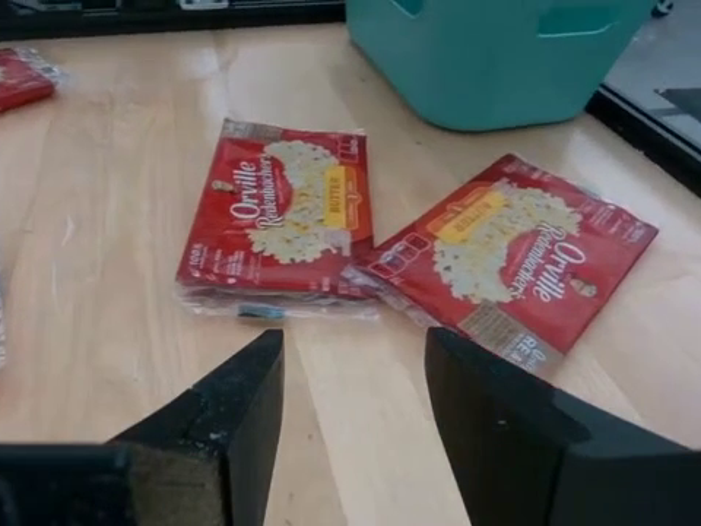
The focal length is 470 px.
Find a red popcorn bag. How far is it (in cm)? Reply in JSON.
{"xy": [504, 269], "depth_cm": 25.3}
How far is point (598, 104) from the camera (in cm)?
39.3
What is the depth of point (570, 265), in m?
0.26
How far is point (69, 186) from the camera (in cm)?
30.8
